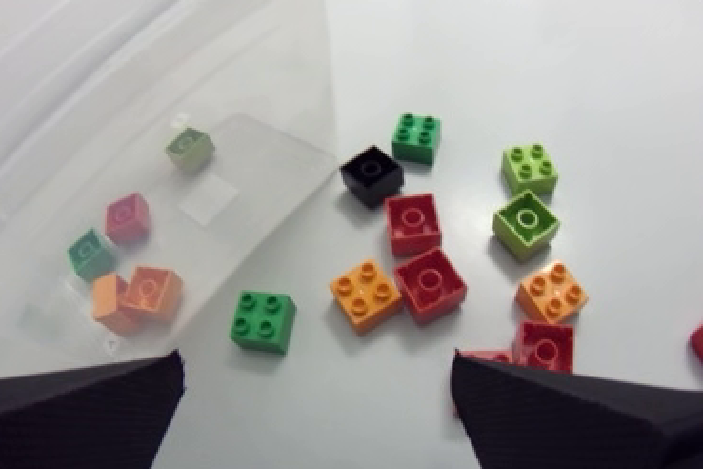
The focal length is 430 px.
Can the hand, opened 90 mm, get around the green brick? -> yes
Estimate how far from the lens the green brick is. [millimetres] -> About 252 mm.
